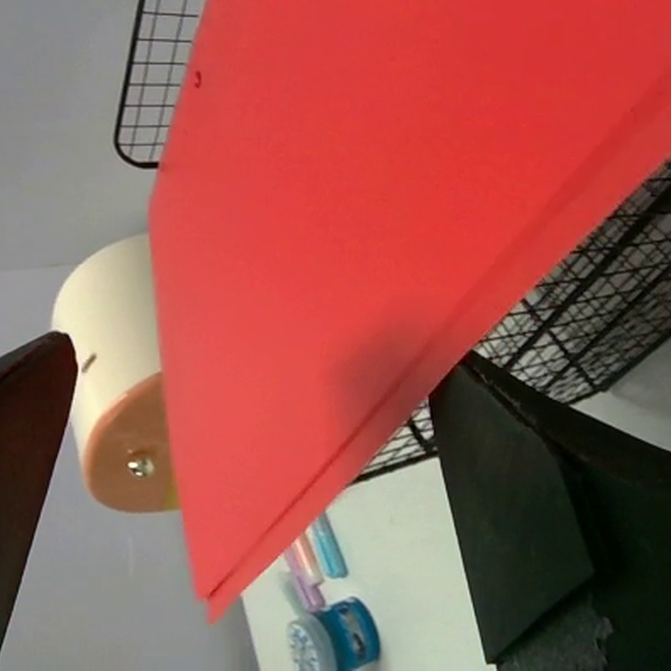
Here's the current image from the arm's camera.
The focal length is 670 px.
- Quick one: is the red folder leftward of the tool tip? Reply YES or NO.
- NO.
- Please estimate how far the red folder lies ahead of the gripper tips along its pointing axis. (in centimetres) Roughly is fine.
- 3 centimeters more.
